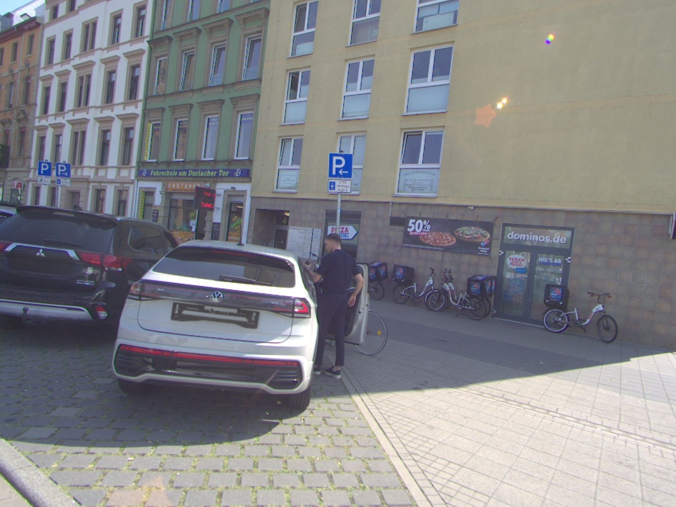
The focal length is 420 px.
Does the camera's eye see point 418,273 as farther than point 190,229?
No

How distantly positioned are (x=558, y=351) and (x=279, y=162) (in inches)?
513

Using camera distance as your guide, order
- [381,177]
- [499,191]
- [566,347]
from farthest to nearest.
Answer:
1. [381,177]
2. [499,191]
3. [566,347]

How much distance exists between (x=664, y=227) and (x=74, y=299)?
1243 cm

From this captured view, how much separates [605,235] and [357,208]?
26.1 feet

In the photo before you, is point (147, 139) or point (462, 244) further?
point (147, 139)

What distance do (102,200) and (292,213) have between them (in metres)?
15.6

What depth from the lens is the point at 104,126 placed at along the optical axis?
26369mm

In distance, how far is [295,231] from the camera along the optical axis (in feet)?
55.8

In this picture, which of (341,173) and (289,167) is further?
(289,167)

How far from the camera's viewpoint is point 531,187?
38.9 ft

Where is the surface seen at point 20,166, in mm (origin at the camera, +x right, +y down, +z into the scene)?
(-23776, -6258, 32838)

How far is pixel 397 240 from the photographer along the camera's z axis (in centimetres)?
1437

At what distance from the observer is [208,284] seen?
11.0 feet

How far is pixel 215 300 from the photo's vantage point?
10.8 feet

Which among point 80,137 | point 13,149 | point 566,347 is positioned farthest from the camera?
point 13,149

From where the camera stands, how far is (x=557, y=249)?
11.5m

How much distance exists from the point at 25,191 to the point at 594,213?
121 ft

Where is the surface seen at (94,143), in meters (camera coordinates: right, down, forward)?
(-15.05, -6.52, 26.94)

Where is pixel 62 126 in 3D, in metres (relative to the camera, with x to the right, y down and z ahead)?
(-18.45, -8.15, 29.31)

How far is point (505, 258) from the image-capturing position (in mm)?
12309

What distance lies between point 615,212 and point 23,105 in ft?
131

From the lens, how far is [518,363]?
711 centimetres
